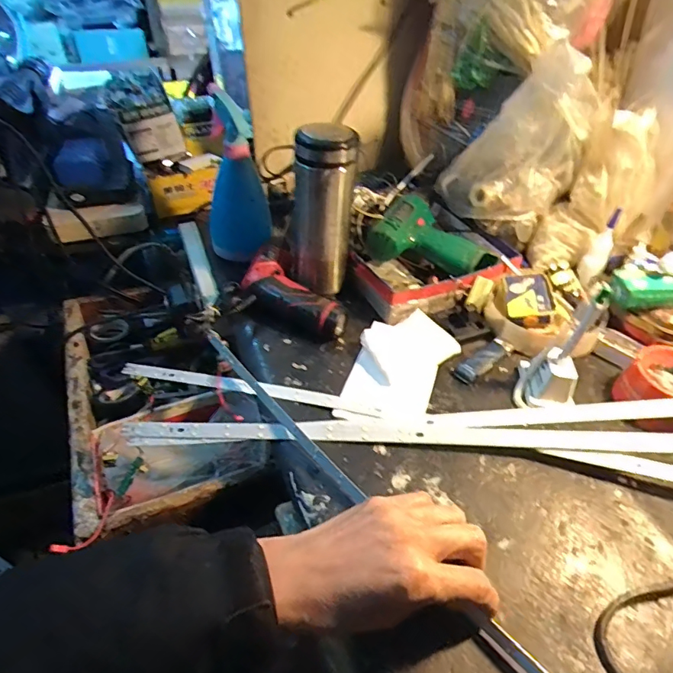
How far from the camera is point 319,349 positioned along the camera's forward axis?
0.551 m

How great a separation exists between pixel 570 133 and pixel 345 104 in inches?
13.61

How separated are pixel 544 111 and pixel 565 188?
0.100 metres

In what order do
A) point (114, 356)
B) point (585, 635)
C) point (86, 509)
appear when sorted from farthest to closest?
point (114, 356) > point (86, 509) > point (585, 635)

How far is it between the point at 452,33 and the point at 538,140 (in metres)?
0.202

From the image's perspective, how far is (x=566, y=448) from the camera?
0.442 meters

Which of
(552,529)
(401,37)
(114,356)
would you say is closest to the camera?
(552,529)

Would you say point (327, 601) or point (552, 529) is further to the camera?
point (552, 529)

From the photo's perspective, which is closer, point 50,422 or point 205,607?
point 205,607

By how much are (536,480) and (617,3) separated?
58.3cm

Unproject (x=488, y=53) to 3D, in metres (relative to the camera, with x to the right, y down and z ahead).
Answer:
(0.197, -0.367, 0.620)

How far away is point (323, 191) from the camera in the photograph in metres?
0.529

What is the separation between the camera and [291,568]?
0.303 meters

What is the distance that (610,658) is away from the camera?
1.069 feet

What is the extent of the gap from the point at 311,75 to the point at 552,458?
1.961ft

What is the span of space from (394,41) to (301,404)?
584 mm

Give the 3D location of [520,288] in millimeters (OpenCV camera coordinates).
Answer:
(219, -58, 571)

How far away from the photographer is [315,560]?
0.998 feet

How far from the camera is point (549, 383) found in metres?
0.474

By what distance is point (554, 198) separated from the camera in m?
0.606

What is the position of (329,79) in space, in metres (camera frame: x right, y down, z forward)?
(-0.011, -0.382, 0.710)

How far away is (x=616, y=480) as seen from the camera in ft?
1.422

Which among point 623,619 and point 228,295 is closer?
point 623,619
